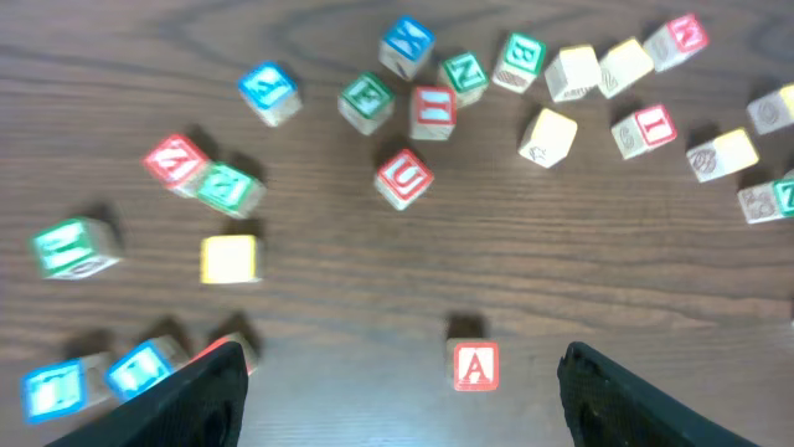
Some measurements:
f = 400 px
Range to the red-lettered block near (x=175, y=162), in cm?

It's about 27.4 centimetres away.

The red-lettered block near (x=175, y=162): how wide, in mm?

It measures about 36 millimetres.

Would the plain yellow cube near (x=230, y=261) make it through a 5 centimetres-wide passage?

yes

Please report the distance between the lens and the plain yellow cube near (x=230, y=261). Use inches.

Around 10.5 inches.

